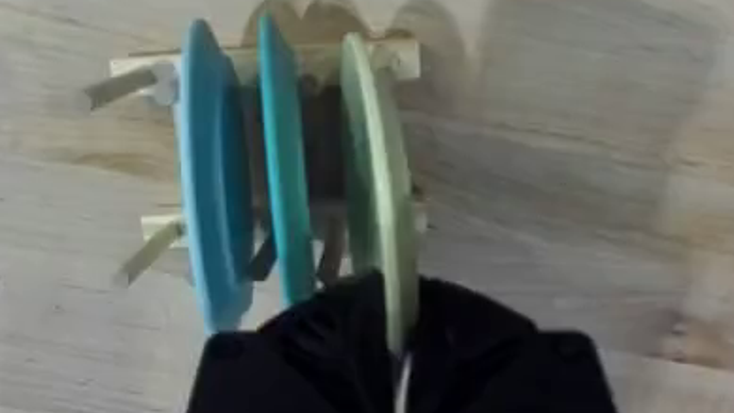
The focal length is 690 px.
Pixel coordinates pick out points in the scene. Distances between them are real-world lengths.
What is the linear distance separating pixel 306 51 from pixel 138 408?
20.3 cm

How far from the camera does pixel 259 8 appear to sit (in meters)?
0.294

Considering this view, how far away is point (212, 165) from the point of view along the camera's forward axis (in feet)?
0.713

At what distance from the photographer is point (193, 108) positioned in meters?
0.216

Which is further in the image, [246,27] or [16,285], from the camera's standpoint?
[16,285]

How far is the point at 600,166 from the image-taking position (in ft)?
0.997

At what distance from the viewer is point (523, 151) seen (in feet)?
0.997

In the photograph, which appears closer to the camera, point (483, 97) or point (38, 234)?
point (483, 97)

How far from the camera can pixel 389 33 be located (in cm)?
29.3

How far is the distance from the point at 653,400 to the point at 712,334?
0.044 metres

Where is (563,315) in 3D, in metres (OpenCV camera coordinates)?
(0.094, 0.053, 0.326)

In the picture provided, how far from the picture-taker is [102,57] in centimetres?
30.3

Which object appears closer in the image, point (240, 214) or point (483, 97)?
point (240, 214)

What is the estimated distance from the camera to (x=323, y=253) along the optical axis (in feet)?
0.999

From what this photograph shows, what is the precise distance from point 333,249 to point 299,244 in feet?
0.294

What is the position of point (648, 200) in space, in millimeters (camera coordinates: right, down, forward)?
(127, -2, 307)

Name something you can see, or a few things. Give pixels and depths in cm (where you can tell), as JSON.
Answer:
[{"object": "small wooden dowel rack", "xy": [402, 59], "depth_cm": 28.4}, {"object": "pale yellow-cream plate", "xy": [374, 166]}]

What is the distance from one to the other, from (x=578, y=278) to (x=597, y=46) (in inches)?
4.15
